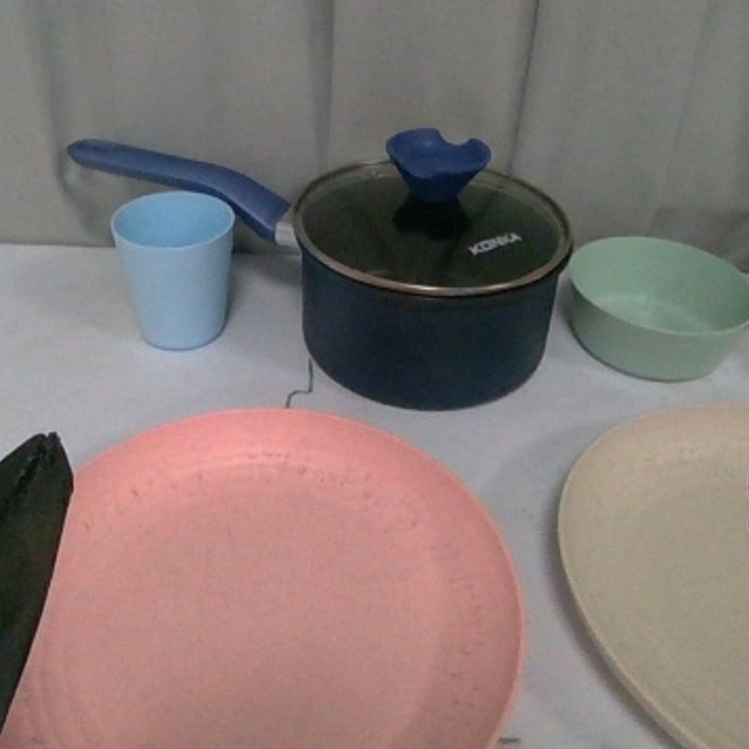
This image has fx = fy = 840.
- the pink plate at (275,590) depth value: 0.39 meters
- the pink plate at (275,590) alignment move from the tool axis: left by 0.03 meters, down by 0.26 meters
